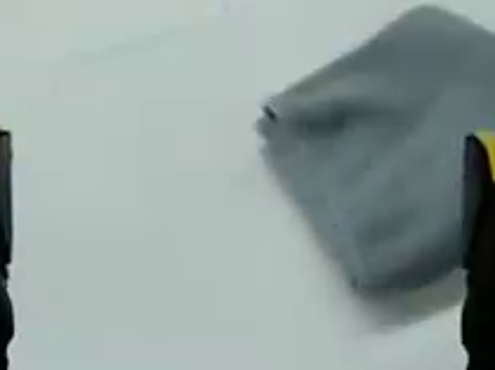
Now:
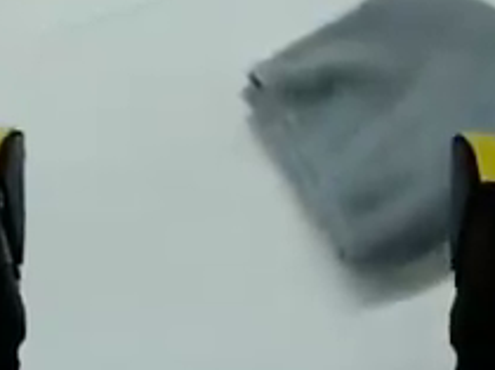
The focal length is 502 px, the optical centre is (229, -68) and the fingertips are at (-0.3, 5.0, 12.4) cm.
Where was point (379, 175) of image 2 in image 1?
[391, 206]
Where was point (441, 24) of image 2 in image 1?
[454, 57]
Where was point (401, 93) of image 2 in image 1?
[413, 126]
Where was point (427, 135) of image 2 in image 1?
[439, 167]
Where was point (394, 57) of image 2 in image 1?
[406, 91]
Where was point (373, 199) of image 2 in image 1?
[386, 229]
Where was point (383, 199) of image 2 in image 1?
[395, 229]
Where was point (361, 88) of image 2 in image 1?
[373, 121]
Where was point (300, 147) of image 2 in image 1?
[313, 179]
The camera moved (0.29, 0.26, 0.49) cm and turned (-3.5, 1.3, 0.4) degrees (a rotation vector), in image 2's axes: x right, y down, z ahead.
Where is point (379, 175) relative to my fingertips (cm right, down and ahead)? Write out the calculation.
In image 1: (391, 206)
Lens distortion: too large to triangulate
Estimated depth ≈ 24.7 cm
Right of the camera ≈ 8.3 cm
Down from the camera ≈ 13.5 cm
From the fingertips = (right, down, depth) - fingertips = (8.3, 13.5, 24.7) - (-0.3, 5.0, 12.4) = (8.6, 8.5, 12.3) cm
Between the fingers? no
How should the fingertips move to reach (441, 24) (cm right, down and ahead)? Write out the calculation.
In image 1: (454, 57)
Lens distortion: too large to triangulate
Estimated depth ≈ 31.3 cm
Right of the camera ≈ 14.3 cm
Down from the camera ≈ 6.2 cm
From the fingertips = (right, down, depth) - fingertips = (14.3, 6.2, 31.3) - (-0.3, 5.0, 12.4) = (14.6, 1.2, 18.9) cm
Between the fingers? no
